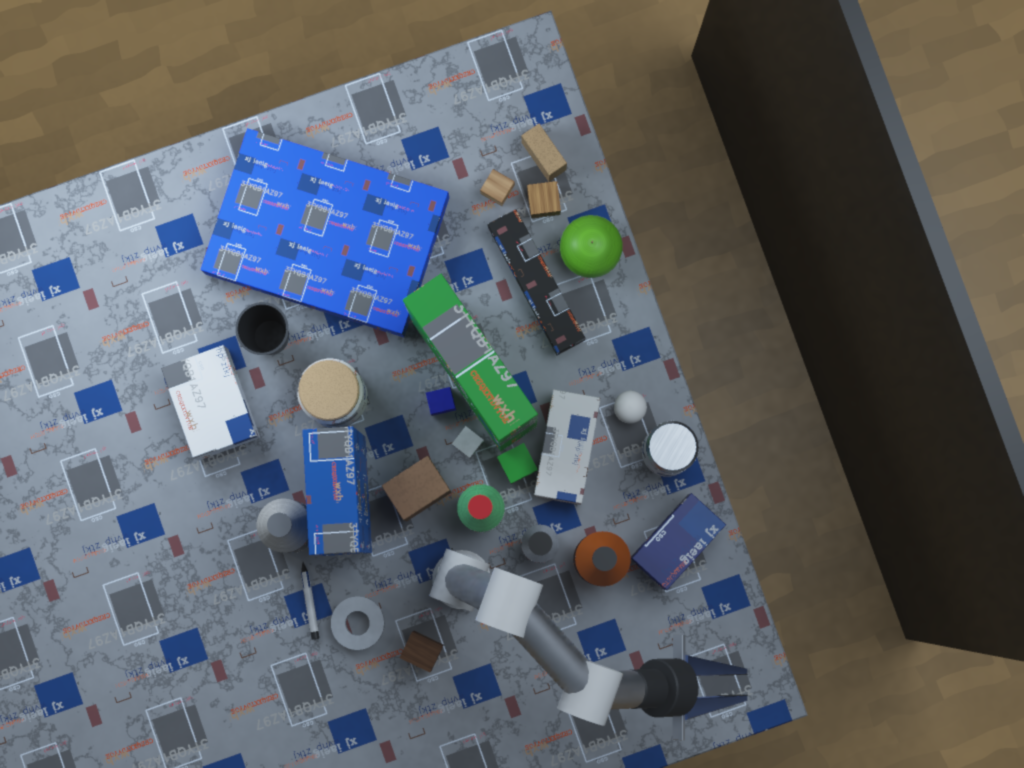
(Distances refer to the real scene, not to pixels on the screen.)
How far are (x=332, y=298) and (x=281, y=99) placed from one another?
891 millimetres

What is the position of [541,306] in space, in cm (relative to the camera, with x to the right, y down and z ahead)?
(3.8, -10.1, 308.3)

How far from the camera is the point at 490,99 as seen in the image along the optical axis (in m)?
3.14

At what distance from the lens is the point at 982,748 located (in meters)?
3.79

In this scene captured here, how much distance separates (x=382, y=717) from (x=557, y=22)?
1.32 m

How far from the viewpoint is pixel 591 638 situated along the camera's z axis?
3.09m

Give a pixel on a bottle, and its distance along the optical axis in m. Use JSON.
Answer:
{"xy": [481, 508], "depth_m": 2.924}

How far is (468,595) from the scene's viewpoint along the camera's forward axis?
2.78 m

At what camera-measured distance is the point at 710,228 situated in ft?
12.65

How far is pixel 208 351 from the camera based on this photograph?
10.046 ft

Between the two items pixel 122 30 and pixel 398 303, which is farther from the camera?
pixel 122 30

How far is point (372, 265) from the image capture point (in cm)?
307.2

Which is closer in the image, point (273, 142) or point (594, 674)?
point (594, 674)

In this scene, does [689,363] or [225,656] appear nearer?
[225,656]

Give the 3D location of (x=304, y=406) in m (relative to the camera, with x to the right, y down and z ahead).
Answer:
(-0.261, 0.028, 2.988)

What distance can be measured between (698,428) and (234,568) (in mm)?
632

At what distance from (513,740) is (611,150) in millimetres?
1164

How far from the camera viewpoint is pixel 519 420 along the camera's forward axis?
2836 mm
